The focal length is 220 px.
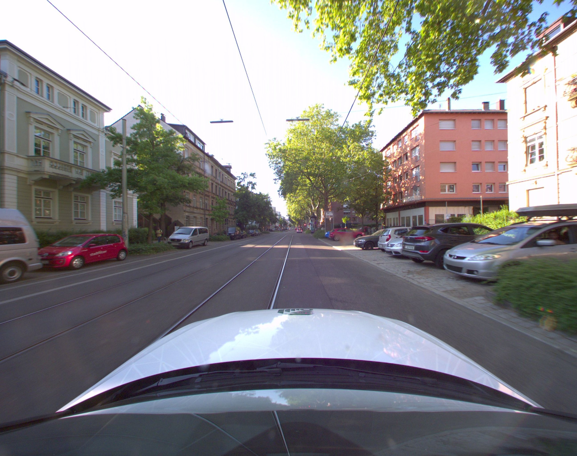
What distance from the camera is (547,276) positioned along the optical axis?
3.47 metres

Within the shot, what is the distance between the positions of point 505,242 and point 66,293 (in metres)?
11.2

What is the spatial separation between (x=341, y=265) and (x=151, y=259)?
33.3 ft

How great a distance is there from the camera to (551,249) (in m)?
5.20

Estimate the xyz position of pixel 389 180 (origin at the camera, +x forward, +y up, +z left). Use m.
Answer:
(39.35, 8.42, -17.57)

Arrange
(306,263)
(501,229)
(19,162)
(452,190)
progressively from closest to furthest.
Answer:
(501,229), (306,263), (19,162), (452,190)

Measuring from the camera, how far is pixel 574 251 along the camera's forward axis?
5.15 m

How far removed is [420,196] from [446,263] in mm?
26542

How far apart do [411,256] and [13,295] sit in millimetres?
11974

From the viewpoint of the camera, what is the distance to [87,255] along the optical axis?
32.1ft

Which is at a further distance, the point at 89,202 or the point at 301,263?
the point at 89,202

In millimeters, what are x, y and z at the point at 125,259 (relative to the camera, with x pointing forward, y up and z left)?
(12202, -1831, 9434)

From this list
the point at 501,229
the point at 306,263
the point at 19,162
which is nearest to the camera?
the point at 501,229

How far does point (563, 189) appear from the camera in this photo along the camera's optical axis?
13.6 metres

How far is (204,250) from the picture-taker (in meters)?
16.6

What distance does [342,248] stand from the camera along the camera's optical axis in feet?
54.6

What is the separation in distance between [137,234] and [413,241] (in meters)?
21.6

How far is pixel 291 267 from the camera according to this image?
335 inches

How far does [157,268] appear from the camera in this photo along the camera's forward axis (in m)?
8.67

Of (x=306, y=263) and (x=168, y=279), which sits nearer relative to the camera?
(x=168, y=279)

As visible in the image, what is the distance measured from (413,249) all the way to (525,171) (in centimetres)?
1580

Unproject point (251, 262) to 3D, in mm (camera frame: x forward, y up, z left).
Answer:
(9887, -1611, 1874)

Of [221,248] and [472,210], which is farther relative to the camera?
[472,210]
